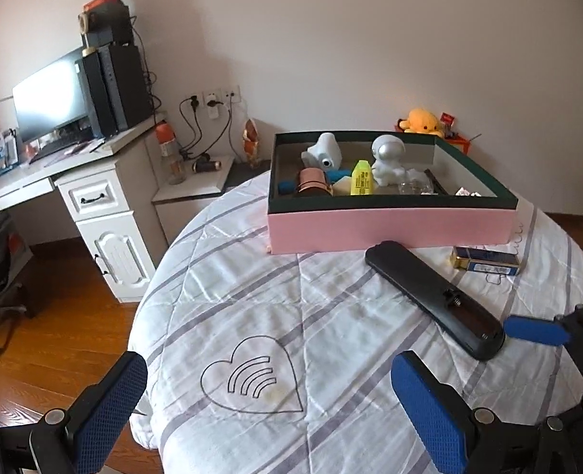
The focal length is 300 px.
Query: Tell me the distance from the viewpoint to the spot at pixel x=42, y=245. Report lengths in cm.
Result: approximately 157.9 cm
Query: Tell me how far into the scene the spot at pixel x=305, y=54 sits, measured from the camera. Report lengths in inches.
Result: approximately 44.0 in
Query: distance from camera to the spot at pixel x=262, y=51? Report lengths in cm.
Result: approximately 109.9 cm
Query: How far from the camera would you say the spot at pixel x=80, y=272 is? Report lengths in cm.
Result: approximately 138.0 cm
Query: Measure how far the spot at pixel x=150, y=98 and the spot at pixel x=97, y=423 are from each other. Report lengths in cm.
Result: approximately 139.8 cm
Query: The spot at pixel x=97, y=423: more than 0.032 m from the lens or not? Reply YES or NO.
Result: YES
